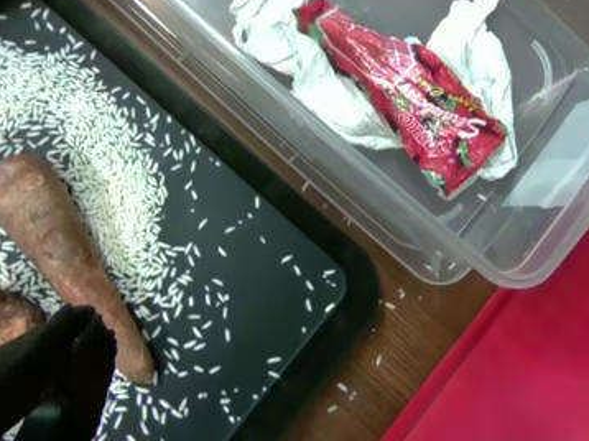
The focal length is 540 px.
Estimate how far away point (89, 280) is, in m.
0.254
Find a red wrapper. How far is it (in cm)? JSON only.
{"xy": [408, 96], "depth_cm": 29.9}
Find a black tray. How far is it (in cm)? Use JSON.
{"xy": [303, 278], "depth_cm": 29.5}
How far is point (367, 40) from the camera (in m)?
0.308
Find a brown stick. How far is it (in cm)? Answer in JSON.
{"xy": [56, 244], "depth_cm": 24.9}
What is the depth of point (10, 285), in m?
0.265
